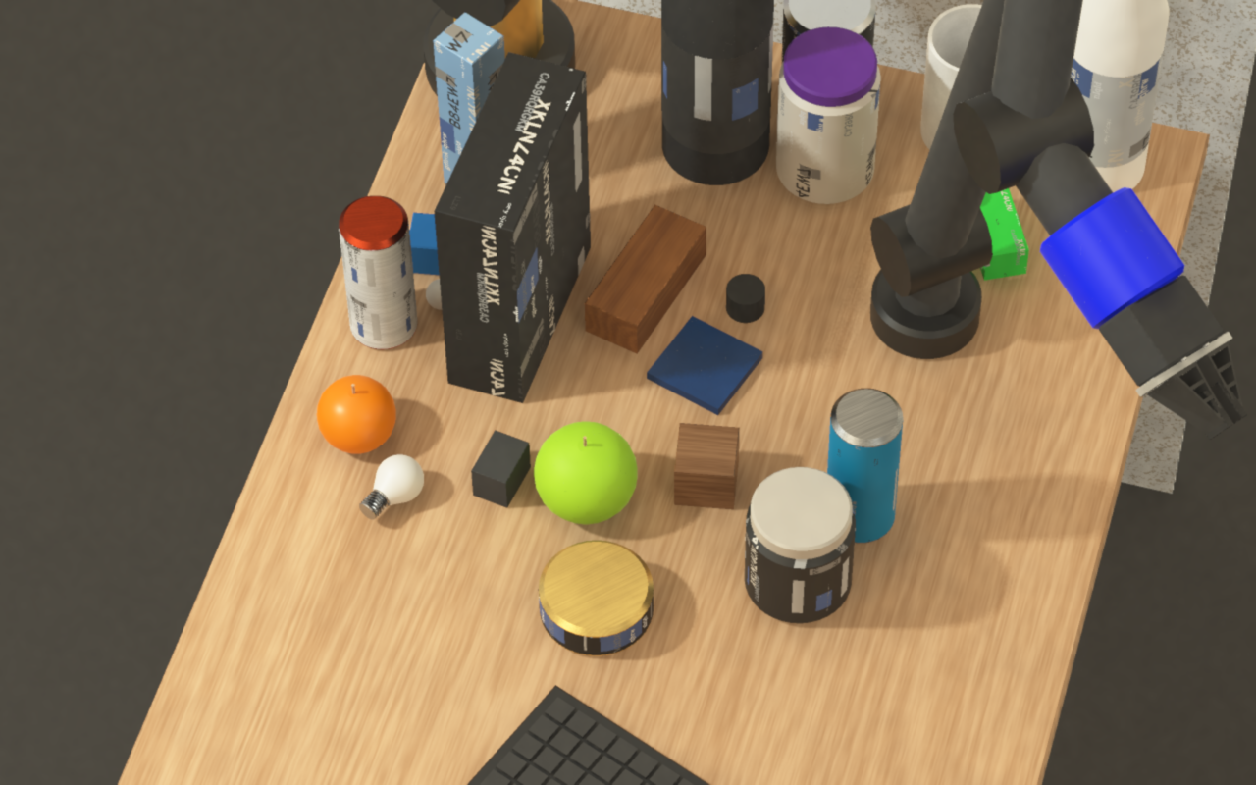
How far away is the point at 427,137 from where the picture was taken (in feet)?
10.21

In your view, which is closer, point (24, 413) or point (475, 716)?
point (475, 716)

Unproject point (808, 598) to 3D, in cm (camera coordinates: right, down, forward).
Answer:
(13.2, 15.1, 279.8)

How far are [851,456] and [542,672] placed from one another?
278 millimetres

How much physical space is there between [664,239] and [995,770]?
0.52 metres

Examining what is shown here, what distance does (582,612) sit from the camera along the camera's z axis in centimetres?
279.8

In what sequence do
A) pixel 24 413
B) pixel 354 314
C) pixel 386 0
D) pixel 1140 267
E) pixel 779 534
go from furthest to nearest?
1. pixel 386 0
2. pixel 24 413
3. pixel 354 314
4. pixel 779 534
5. pixel 1140 267

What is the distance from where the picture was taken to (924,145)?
10.177 ft

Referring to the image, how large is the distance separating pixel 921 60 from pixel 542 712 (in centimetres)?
99.7

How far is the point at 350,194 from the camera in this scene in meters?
4.21

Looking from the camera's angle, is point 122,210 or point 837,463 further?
point 122,210

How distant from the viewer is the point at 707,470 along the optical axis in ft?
9.38

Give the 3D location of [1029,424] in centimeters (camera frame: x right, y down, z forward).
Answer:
(31.0, 2.5, 293.7)

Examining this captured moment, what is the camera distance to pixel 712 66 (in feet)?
9.71

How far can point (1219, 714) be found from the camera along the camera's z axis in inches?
149.93

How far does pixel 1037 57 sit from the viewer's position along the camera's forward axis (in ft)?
8.17

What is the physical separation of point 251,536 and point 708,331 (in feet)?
1.29
